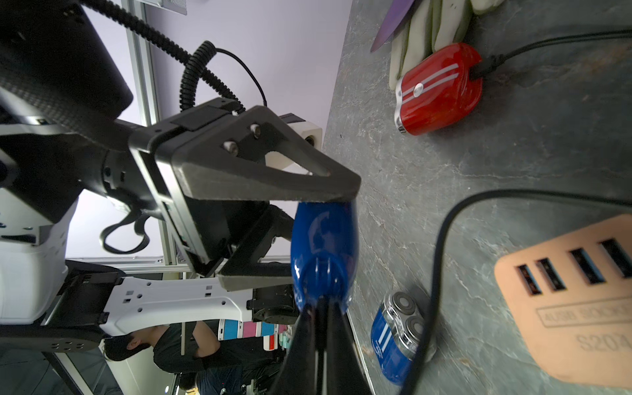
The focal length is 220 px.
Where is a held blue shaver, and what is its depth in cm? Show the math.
Pixel: (323, 246)
Edges: (290, 256), (358, 255)
Span in pixels = sqrt((358 - 290)**2 + (256 - 255)**2) = 68 px
Actual span ~ 3.0 cm
Depth = focal length * actual span / span in pixels = 220 * 3.0 / 68 = 9.7 cm
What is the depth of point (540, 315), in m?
0.099
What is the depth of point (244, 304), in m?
0.351
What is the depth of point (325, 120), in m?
0.556
